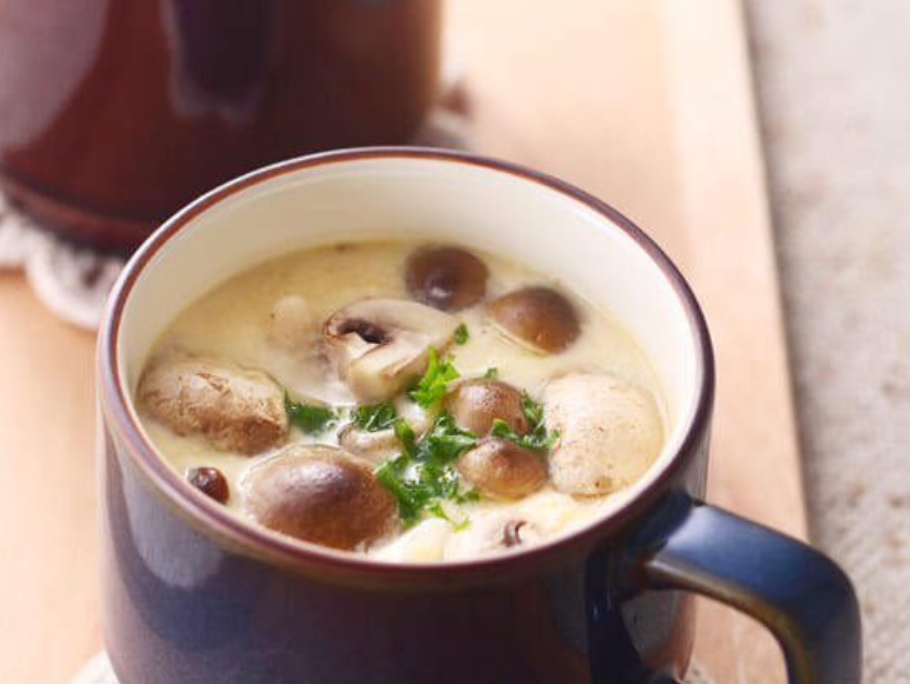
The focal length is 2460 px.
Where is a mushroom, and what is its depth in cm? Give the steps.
Pixel: (319, 496)
Edge pixels: (242, 477), (394, 514)
Size in the image = √((394 - 242)² + (514 - 477)²) = 156 px
Real size ≈ 2.3 cm
Distance from the camera = focal length × real size / size in the image = 2460 × 2.3 / 156 = 36.3 cm
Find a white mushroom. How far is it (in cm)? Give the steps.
Pixel: (215, 402)
Edge pixels: (140, 379), (287, 426)
Size in the image = √((287 - 140)² + (426 - 379)²) = 154 px
Real size ≈ 2.4 cm
Distance from the camera = focal length × real size / size in the image = 2460 × 2.4 / 154 = 38.3 cm
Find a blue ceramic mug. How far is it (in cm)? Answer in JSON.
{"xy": [452, 643], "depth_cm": 34.8}
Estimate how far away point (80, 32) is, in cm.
45.8
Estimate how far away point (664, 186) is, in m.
0.520
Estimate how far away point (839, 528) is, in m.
0.501
